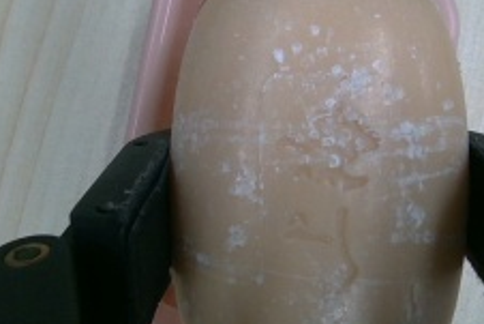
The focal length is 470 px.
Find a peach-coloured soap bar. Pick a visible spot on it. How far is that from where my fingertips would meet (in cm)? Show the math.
Where the fingertips would meet: at (313, 164), depth ≈ 11.4 cm
Peach-coloured soap bar: at (320, 112), depth ≈ 7.4 cm
Ahead = object depth - fingertip depth = 7.4 - 11.4 = -4.0 cm
Right of the fingertips ≈ -0.2 cm
Down from the fingertips ≈ -1.1 cm
Total distance = √(ahead² + right² + down²) = √((-4.0)² + (-0.2)² + (-1.1)²) = 4.2 cm
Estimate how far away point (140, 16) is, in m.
0.161
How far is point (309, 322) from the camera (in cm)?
7.4
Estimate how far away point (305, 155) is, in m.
0.074
